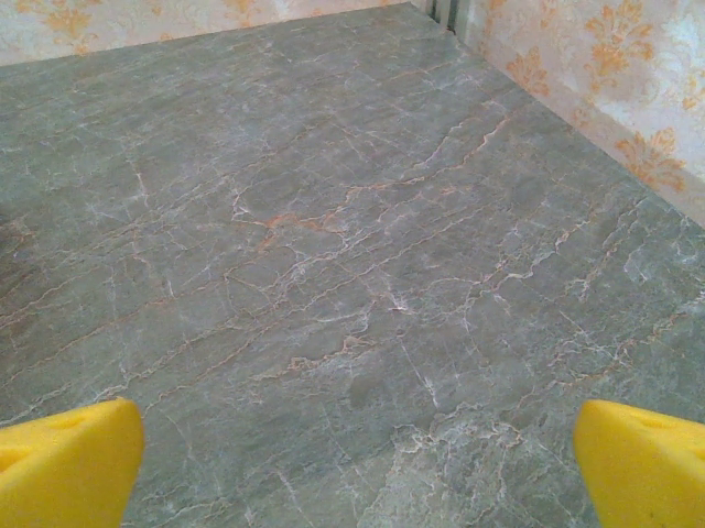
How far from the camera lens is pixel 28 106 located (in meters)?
0.307

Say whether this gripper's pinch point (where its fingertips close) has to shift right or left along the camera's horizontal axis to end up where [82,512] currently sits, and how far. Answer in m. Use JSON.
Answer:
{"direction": "left", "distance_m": 0.049}

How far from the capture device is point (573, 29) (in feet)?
1.093

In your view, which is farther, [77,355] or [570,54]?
[570,54]

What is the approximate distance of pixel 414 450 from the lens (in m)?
0.153

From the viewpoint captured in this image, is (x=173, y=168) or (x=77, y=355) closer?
(x=77, y=355)

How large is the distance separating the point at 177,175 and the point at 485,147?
0.620 feet

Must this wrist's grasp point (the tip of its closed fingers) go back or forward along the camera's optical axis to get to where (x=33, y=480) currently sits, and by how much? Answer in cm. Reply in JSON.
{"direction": "back", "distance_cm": 2.9}

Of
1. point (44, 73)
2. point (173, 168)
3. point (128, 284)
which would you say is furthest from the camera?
point (44, 73)

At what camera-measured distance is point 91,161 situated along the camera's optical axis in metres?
0.265

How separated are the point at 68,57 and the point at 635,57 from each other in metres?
0.440

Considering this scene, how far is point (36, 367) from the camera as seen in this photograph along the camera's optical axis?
0.571ft

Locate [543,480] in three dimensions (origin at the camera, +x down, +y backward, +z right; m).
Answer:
(0.075, -0.146, 0.064)

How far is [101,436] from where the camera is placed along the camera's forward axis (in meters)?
0.080

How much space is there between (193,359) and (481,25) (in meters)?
0.421

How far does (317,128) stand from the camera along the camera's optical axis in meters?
0.286

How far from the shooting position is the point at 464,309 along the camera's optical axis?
192mm

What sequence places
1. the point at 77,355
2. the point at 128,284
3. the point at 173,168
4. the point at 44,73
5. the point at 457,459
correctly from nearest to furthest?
the point at 457,459 → the point at 77,355 → the point at 128,284 → the point at 173,168 → the point at 44,73

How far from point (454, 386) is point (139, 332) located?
0.134 m

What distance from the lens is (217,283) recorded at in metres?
0.202

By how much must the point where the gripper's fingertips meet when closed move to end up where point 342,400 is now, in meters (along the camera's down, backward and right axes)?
(0.019, -0.072, -0.006)

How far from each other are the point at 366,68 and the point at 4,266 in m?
0.272

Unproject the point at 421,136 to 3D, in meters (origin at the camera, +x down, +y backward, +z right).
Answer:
(-0.080, -0.279, 0.042)

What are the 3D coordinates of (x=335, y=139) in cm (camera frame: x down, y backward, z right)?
(-7.8, -27.8, -1.4)

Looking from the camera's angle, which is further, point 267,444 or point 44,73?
point 44,73

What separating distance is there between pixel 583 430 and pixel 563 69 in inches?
13.74

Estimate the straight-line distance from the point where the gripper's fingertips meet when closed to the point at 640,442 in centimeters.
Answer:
5.3
